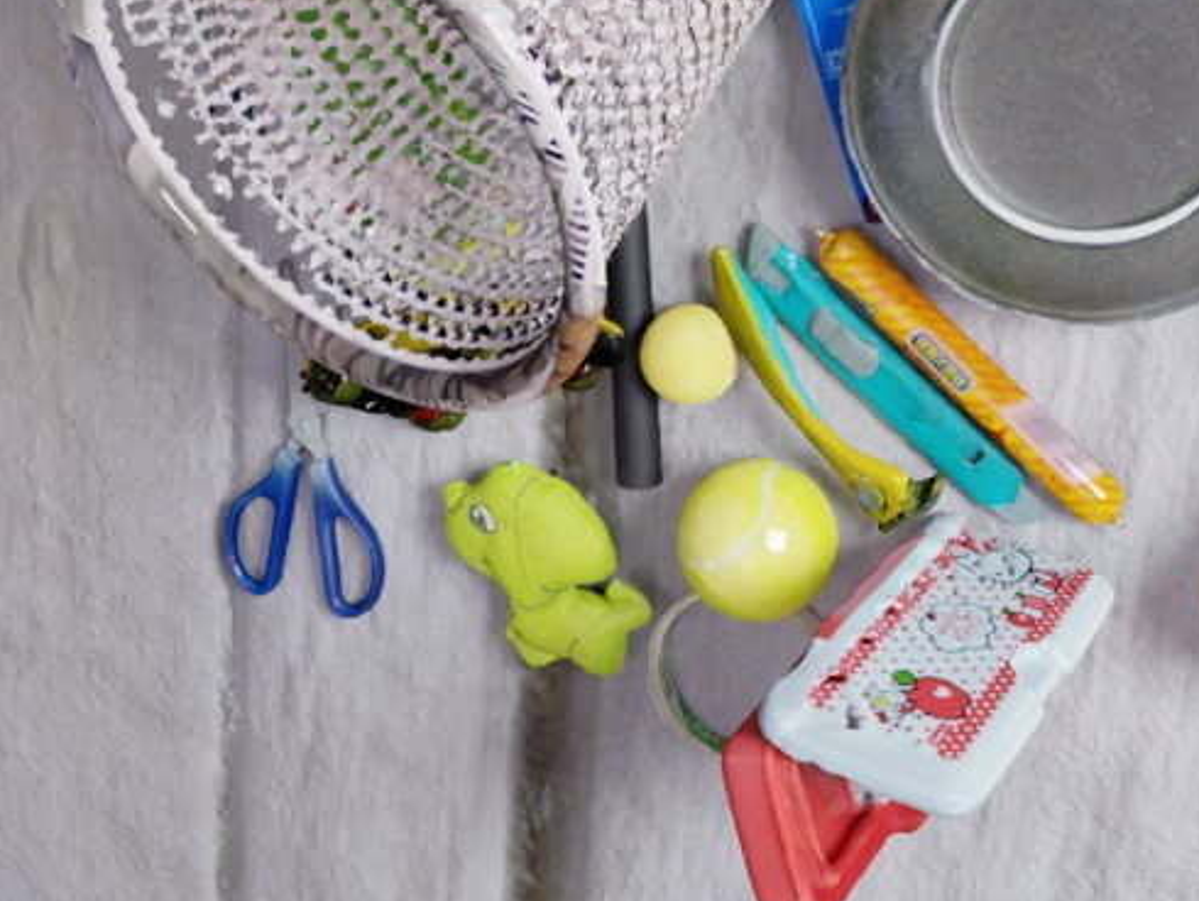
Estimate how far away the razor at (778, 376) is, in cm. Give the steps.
Edge pixels: (711, 264), (932, 505)
Real size across the line of sight ≈ 12.9 cm
Apparent size = √((932 - 711)² + (505 - 264)²) = 327 px
Focal length ≈ 2250 px
Depth = focal length · real size / apparent size = 2250 · 12.9 / 327 = 88.8 cm
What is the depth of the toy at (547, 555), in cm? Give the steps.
Edge pixels: (488, 469), (614, 675)
Real size across the line of sight ≈ 10.4 cm
Apparent size = √((614 - 488)² + (675 - 469)²) = 241 px
Depth = focal length · real size / apparent size = 2250 · 10.4 / 241 = 97.1 cm
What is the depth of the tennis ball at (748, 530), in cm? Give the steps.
Edge pixels: (758, 457), (758, 623)
Real size across the line of sight ≈ 6.7 cm
Apparent size = 623 - 457 = 166 px
Depth = focal length · real size / apparent size = 2250 · 6.7 / 166 = 90.8 cm
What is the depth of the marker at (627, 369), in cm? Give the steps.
Edge pixels: (629, 225), (644, 491)
Real size across the line of sight ≈ 10.9 cm
Apparent size = √((644 - 629)² + (491 - 225)²) = 266 px
Depth = focal length · real size / apparent size = 2250 · 10.9 / 266 = 92.2 cm
